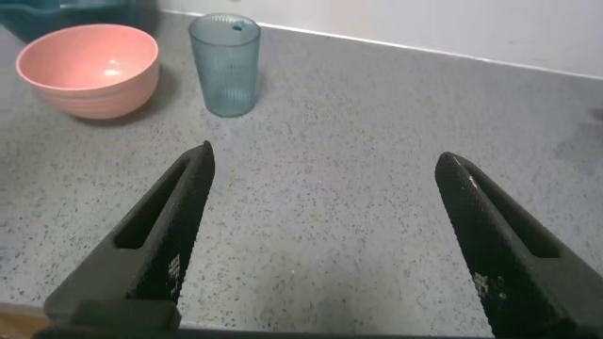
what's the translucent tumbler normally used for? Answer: Holding drinks.
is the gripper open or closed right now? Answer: Open, fingers wide apart.
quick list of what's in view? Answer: A pink bowl, a blue-green tumbler, part of a teal object, and two dark gripper fingers over a speckled grey counter.
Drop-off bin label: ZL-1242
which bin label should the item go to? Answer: It should go to the bin labelled ZL-1242.
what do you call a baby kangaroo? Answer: A baby kangaroo is called a joey.
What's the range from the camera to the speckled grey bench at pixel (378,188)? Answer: 36.9 centimeters
